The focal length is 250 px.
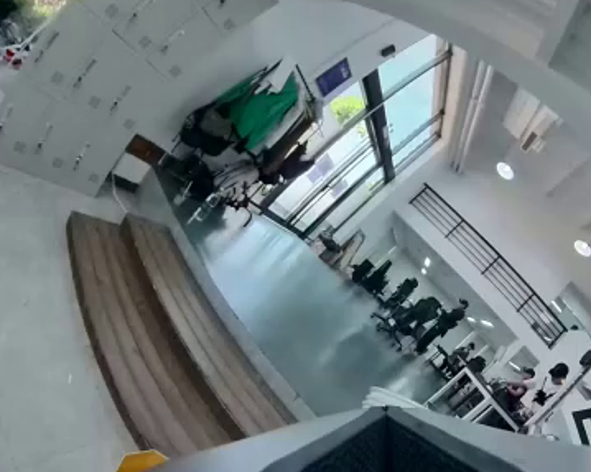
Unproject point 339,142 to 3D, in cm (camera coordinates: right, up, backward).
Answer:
(73.0, 171.3, -448.2)

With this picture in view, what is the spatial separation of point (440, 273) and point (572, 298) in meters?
4.241

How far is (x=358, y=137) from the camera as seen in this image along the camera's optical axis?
4658mm

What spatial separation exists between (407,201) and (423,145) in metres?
1.693

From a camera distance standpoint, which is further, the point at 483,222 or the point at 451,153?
the point at 451,153

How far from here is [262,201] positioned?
438.0cm

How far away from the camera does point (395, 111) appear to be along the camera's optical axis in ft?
15.700

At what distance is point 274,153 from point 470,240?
5848 millimetres

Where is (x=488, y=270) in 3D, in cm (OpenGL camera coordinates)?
(508.8, -75.1, -528.0)

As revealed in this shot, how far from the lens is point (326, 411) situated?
1.237 meters

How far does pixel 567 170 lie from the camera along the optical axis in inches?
145.53

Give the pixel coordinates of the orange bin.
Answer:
(142,462)

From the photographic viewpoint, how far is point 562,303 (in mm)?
4177

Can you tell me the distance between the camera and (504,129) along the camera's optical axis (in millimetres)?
4687

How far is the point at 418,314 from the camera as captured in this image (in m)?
3.819

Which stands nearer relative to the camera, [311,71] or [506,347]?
[311,71]

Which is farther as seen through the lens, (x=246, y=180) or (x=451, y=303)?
(x=451, y=303)

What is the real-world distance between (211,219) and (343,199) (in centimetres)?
380.2
